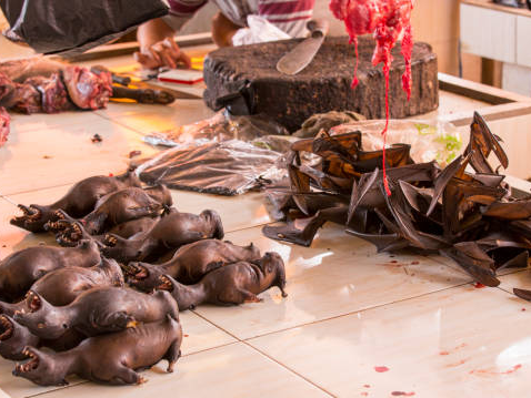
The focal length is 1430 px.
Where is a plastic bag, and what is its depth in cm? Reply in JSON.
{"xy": [214, 167], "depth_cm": 275.5}
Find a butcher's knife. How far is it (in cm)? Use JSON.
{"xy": [303, 49], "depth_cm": 317.4}
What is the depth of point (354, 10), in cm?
219.5
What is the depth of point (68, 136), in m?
3.06
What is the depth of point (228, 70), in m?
3.14
